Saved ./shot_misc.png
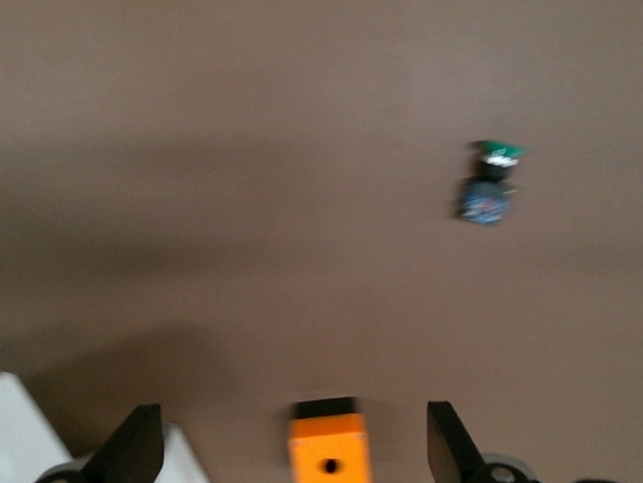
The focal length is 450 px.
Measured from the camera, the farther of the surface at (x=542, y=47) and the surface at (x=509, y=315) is the surface at (x=509, y=315).
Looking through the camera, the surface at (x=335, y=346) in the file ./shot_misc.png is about 50 centimeters away.
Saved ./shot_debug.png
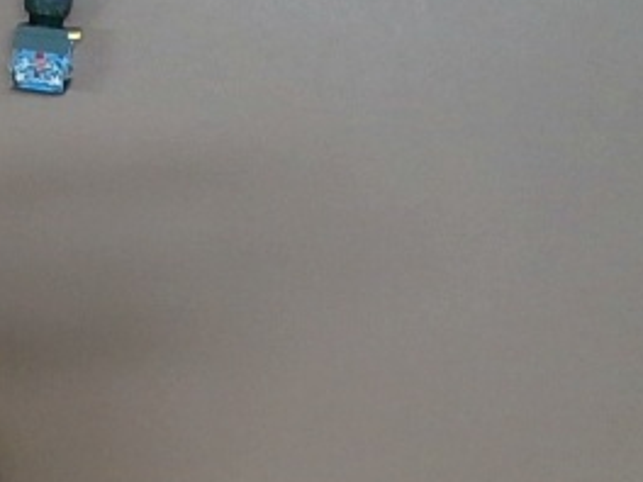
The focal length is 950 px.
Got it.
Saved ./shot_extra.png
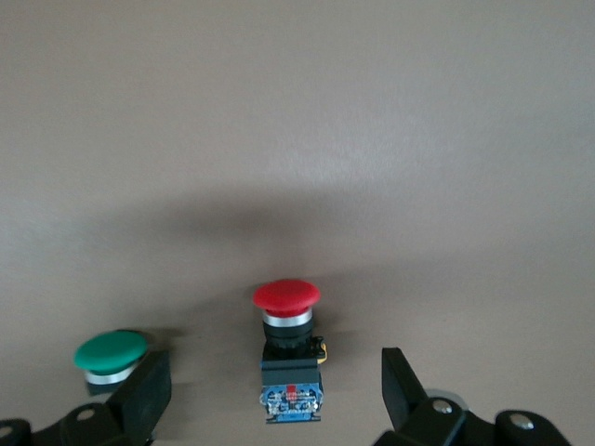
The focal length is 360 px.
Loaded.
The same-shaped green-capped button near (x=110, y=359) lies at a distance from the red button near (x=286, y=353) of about 10 centimeters.
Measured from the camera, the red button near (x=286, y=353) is 21 centimeters away.
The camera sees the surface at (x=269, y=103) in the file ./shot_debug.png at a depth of 61 centimeters.
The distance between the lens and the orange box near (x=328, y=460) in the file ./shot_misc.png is 48 centimeters.
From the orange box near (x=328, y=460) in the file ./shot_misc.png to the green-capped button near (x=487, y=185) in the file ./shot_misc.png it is 33 centimeters.
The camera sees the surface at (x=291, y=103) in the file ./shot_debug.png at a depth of 61 centimeters.
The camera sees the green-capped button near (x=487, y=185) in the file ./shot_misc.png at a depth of 43 centimeters.
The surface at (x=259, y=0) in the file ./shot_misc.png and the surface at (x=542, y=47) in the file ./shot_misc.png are 27 centimeters apart.
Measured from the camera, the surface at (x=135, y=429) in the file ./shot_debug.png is 65 centimeters away.
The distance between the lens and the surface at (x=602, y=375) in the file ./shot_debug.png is 67 centimeters.
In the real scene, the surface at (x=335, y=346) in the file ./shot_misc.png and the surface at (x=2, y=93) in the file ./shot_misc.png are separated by 41 centimeters, point to point.
